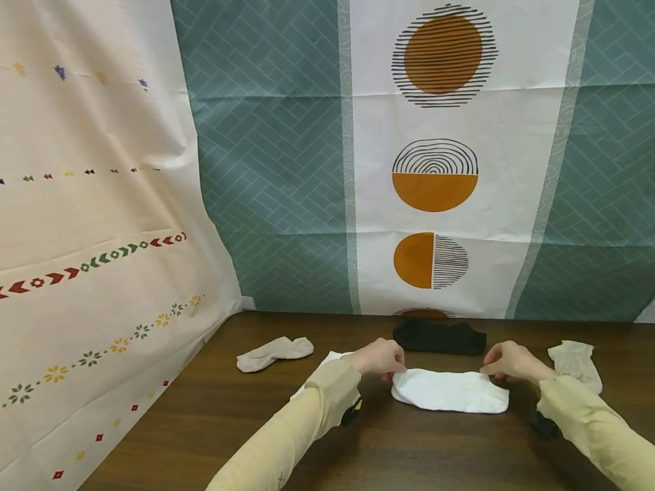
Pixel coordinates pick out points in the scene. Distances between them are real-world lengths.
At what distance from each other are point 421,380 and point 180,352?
474 millimetres

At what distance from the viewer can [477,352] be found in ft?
1.917

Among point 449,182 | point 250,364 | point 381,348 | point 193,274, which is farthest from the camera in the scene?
point 193,274

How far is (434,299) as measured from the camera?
2.238 ft

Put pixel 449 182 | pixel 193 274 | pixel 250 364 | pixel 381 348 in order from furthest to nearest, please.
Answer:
pixel 193 274 → pixel 250 364 → pixel 449 182 → pixel 381 348

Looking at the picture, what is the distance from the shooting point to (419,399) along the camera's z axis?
0.501 metres

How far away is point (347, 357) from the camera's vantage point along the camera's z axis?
0.458 m

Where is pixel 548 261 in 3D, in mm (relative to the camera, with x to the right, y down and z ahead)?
(412, 33, 556)

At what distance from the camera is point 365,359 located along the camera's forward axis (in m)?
0.448

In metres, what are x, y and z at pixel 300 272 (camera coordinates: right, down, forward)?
(-0.056, 0.064, 0.701)

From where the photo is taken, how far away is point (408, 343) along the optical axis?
2.095ft

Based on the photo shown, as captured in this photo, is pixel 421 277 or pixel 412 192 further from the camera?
pixel 421 277

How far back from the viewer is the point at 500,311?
2.217 feet

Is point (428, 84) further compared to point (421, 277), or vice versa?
point (421, 277)

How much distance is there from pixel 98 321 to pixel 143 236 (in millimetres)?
164

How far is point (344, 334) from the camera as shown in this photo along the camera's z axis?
69.2 centimetres

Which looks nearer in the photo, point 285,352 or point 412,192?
point 412,192

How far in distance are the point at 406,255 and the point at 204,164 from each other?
424 mm

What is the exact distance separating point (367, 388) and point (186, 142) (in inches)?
21.91

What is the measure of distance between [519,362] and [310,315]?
1.598ft

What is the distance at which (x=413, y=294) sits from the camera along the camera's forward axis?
0.682m

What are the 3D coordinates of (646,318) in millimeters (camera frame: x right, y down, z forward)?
(669, 172, 603)

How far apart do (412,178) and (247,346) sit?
508mm
